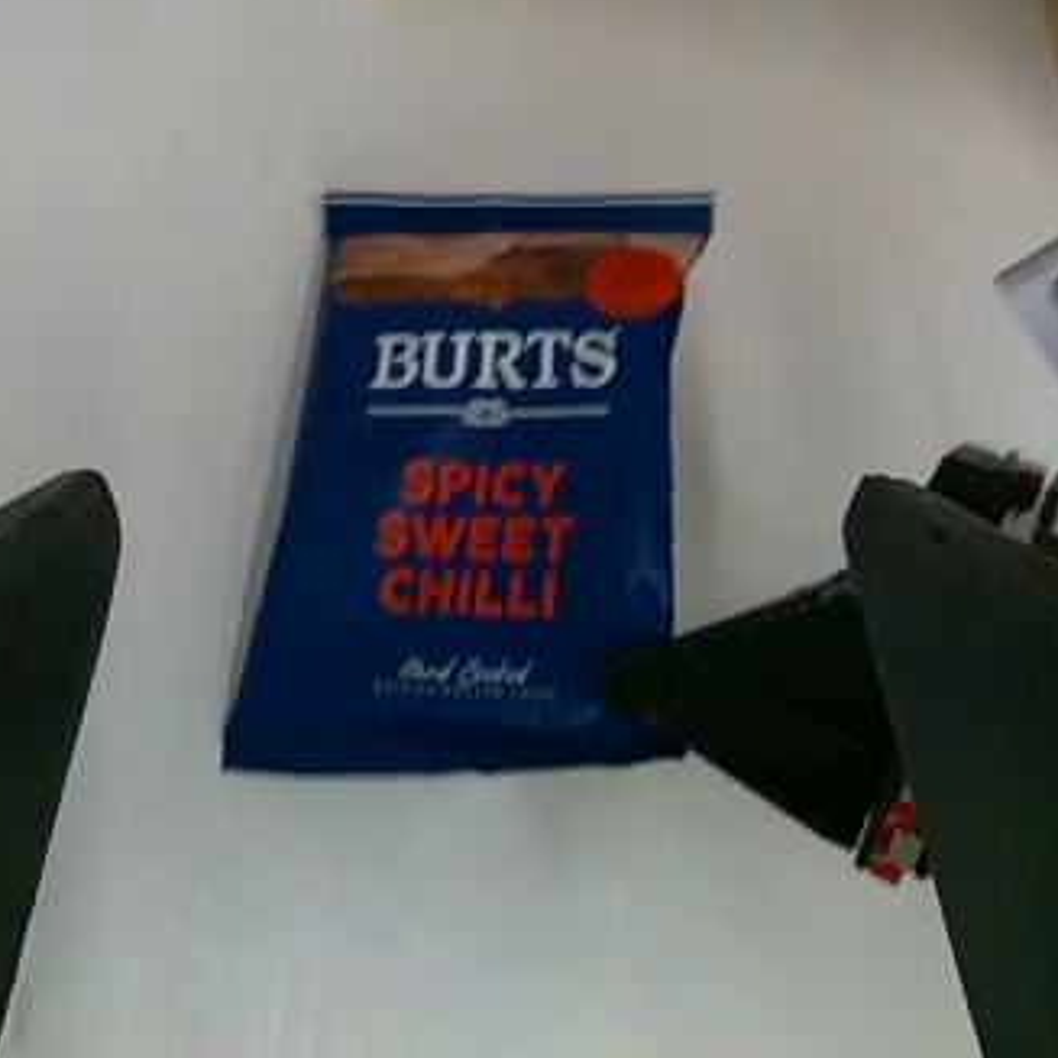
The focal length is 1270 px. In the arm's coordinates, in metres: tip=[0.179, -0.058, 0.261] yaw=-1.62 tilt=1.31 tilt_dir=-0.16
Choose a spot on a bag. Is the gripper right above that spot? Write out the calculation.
Bag: at (477, 483)
Going straight down, the gripper lands at: (156, 744)
Offset right in the picture ≈ 0.080 m
Offset up in the picture ≈ 0.075 m
Picture right, in the arm's axes = (cos(yaw), sin(yaw)) = (cos(-1.62), sin(-1.62)) = (-0.049, -0.999)
Picture up, in the arm's axes = (-sin(yaw), cos(yaw)) = (0.999, -0.049)
Move = offset right * picture right + offset up * picture up = 0.080 * (-0.049, -0.999) + 0.075 * (0.999, -0.049) = (0.071, -0.084) m
Target = tip + move = (0.179, -0.058) + (0.071, -0.084) = (0.250, -0.142) m
Distance to move = sqrt(0.071^2 + (-0.084)^2) = 0.110 m
Lined up (within 0.02 m)? 0.110 >= 0.02, so no
